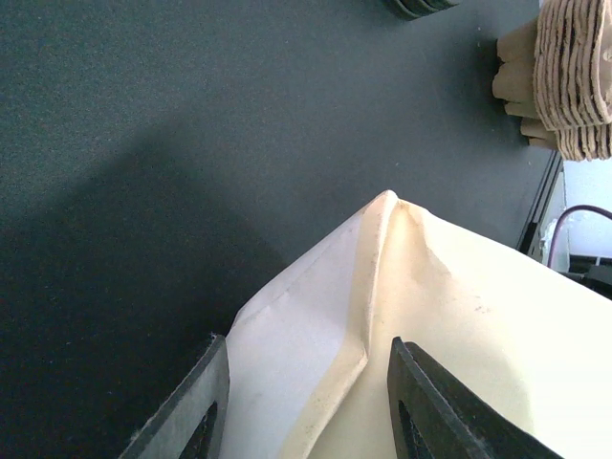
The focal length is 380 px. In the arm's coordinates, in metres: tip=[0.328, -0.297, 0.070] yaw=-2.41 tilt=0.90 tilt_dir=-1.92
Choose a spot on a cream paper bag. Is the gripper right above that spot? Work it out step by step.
Cream paper bag: pixel (523, 335)
Where the gripper would land: (310, 361)
Gap right in the image: about 0.040 m
Gap up in the image: about 0.006 m
Image right, in the arm's axes = (cos(yaw), sin(yaw)) = (cos(-2.41), sin(-2.41)) = (-0.744, -0.668)
Image up, in the arm's axes = (-sin(yaw), cos(yaw)) = (0.668, -0.744)
Move = gap right * image right + gap up * image up = 0.040 * (-0.744, -0.668) + 0.006 * (0.668, -0.744) = (-0.026, -0.031) m
Goal = tip + move = (0.328, -0.297) + (-0.026, -0.031) = (0.302, -0.328) m
Distance to move = sqrt((-0.026)^2 + (-0.031)^2) = 0.040 m
Lined up (within 0.02 m)? 0.040 >= 0.02, so no
